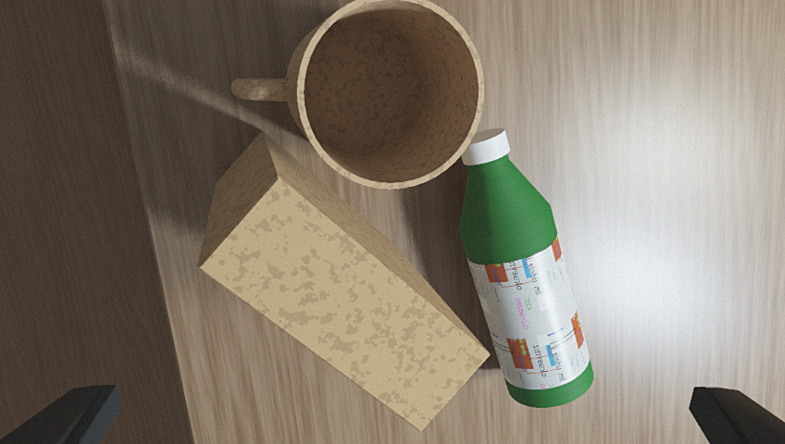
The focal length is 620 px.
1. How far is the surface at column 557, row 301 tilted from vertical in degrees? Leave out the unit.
71
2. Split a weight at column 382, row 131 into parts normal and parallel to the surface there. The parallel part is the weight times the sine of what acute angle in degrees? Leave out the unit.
0
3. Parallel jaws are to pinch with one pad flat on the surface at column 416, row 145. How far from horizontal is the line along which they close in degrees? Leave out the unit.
1
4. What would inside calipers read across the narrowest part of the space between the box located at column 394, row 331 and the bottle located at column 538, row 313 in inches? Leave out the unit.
1.6
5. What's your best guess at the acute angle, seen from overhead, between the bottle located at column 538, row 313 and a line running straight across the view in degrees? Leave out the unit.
71
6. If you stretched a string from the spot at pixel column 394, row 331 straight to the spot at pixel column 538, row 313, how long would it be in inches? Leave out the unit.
6.8
